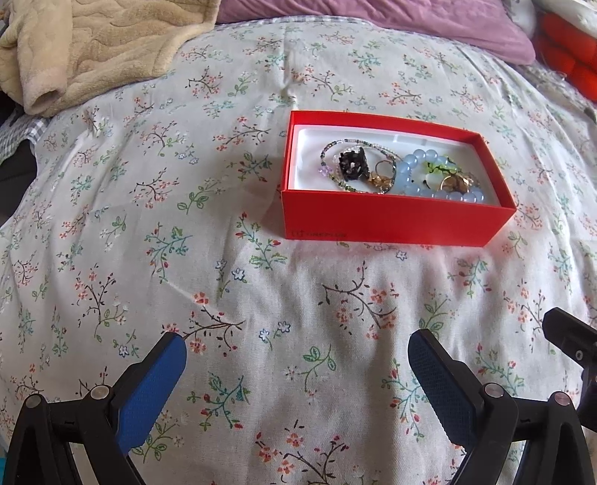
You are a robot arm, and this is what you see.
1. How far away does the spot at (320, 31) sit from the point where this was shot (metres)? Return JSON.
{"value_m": 0.347}
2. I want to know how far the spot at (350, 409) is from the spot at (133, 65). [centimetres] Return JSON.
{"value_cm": 55.1}
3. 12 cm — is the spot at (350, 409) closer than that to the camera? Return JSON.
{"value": false}
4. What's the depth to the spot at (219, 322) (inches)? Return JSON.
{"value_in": 7.0}
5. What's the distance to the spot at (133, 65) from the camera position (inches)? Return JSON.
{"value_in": 12.7}
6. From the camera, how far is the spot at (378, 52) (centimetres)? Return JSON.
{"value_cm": 32.0}
